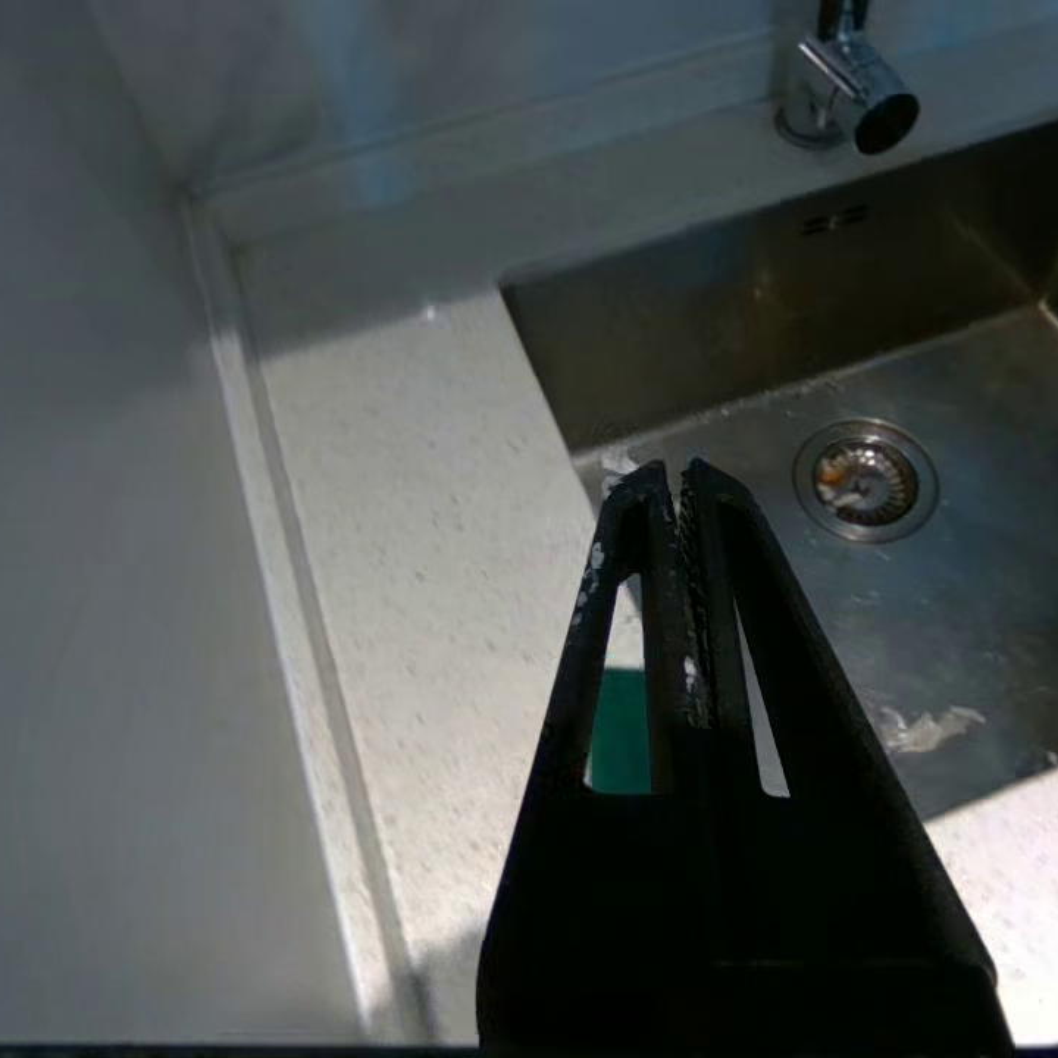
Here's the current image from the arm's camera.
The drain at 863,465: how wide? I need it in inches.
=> Best guess: 4.5 in.
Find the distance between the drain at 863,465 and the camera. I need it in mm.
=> That's 768 mm.
